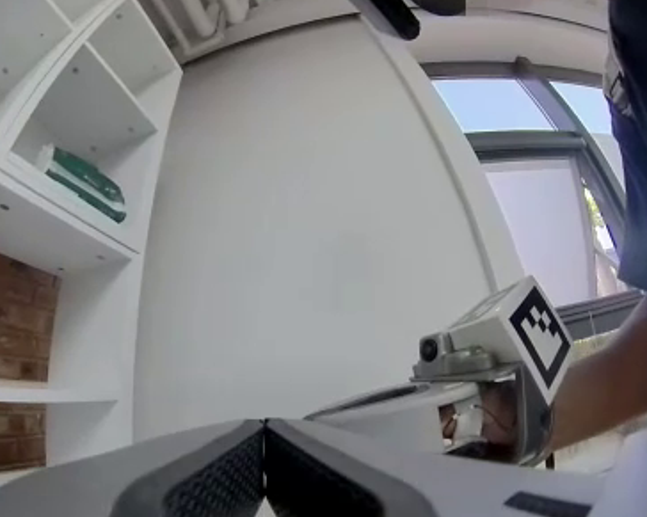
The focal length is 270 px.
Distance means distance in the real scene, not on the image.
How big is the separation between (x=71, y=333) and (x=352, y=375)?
2.092 ft

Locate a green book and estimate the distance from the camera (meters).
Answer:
(87, 182), 0.332 meters

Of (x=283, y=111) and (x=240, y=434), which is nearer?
(x=240, y=434)

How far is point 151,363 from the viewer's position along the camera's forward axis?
67.6 cm

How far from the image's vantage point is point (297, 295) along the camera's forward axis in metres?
0.73

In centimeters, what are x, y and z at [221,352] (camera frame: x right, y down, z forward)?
(-27.9, 26.4, 67.9)

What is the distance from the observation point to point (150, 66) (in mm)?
627

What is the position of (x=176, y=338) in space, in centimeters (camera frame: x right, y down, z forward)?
(-43.7, 24.2, 70.4)

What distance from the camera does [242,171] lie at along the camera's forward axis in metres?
0.93

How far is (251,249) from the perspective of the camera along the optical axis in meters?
0.80

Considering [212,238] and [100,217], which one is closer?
[100,217]

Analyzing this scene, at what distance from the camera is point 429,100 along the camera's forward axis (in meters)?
0.96

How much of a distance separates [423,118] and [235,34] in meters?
1.16

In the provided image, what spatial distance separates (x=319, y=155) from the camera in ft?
3.00

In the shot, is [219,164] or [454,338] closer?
[454,338]

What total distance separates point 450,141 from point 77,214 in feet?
3.37

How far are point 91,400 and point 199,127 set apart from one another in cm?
118.0

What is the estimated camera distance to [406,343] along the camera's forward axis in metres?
0.66
